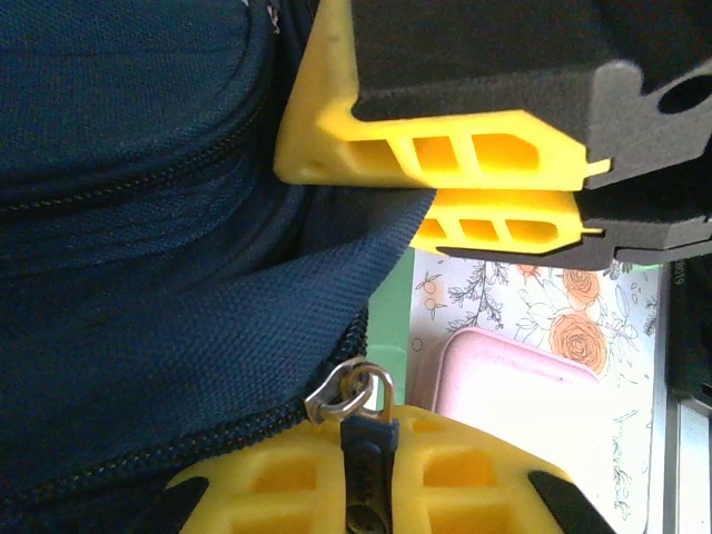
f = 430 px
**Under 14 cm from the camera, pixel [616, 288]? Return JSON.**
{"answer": false}

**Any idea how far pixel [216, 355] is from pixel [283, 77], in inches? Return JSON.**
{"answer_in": 2.9}

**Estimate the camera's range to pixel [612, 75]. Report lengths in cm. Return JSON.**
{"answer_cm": 4.9}

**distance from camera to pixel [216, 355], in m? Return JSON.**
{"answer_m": 0.060}

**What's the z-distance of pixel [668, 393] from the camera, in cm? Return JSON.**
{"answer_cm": 24.7}

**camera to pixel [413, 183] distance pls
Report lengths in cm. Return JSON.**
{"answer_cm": 7.9}

